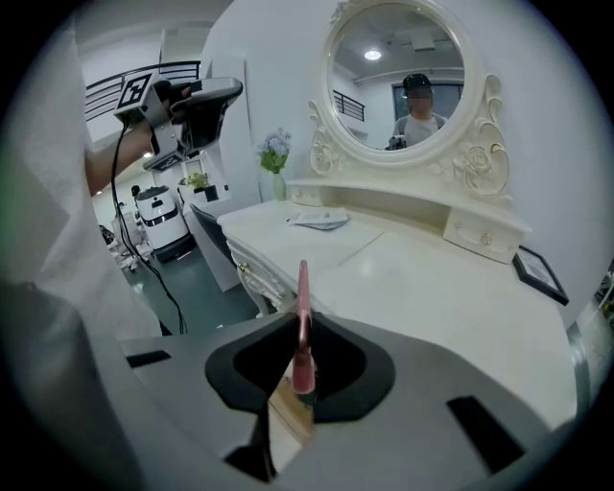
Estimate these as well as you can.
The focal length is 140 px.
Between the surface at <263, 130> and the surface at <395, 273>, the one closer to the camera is the surface at <395, 273>.
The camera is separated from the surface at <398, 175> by 36 centimeters.
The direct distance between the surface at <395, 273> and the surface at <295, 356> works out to 17 centimeters.
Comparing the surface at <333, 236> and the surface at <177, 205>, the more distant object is the surface at <177, 205>.
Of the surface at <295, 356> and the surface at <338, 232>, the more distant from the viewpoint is the surface at <338, 232>.
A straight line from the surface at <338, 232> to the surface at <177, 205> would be 262 centimeters long.
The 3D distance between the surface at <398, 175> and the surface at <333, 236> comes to 29 centimeters.
